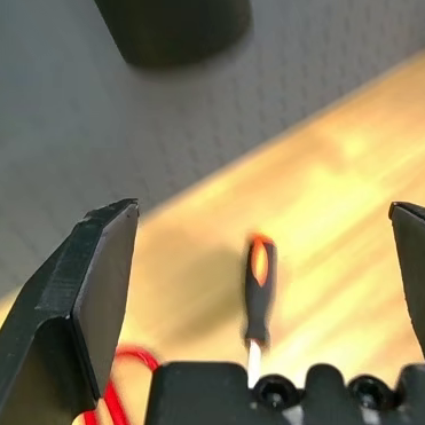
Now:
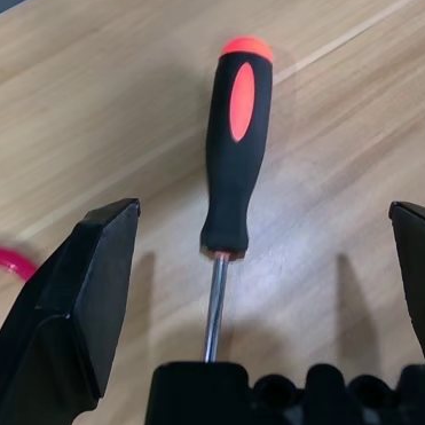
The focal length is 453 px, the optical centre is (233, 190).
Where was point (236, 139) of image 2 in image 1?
[260, 284]
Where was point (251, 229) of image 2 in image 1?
[271, 333]
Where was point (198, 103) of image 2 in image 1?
[239, 267]
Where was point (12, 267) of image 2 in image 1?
[141, 359]
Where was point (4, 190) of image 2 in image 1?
[134, 319]
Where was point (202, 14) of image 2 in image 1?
[238, 221]
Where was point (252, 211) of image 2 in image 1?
[271, 323]
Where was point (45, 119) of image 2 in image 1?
[156, 280]
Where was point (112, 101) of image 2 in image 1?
[192, 268]
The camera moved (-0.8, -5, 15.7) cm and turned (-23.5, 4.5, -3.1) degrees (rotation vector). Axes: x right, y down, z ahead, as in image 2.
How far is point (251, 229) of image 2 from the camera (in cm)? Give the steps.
Match in image 1: (271, 333)
Lens distortion: small
Corrected for the turn = (271, 333) rotated by (23.5, -4.5, 3.1) degrees = (232, 143)
Shift in y = 143 − 229 = -86 px
Pixels from centre = 143 − 190 = -47 px
Depth = (focal length × move down − pixels from centre × move ahead) / shift = (453 × (-5) − (-47) × 15.7) / (-86) = (-2265 − (-737.9)) / (-86) = -1527.1 / (-86) = 17.8 cm
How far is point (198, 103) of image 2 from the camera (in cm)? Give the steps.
Match in image 1: (239, 267)
Lens distortion: small
Corrected for the turn = (239, 267) rotated by (23.5, -4.5, 3.1) degrees = (204, 77)
Shift in y = 77 − 103 = -26 px
Pixels from centre = 77 − 190 = -113 px
Depth = (focal length × move down − pixels from centre × move ahead) / shift = (453 × (-5) − (-113) × 15.7) / (-26) = (-2265 − (-1774.1)) / (-26) = -490.9 / (-26) = 18.9 cm
